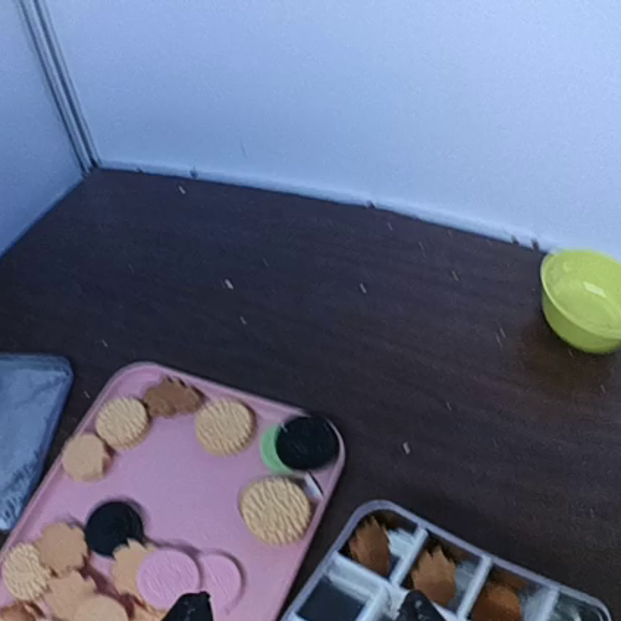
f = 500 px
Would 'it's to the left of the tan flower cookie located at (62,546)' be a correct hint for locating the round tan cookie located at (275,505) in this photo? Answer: No.
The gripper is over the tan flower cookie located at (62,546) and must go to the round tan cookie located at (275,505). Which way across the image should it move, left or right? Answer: Right.
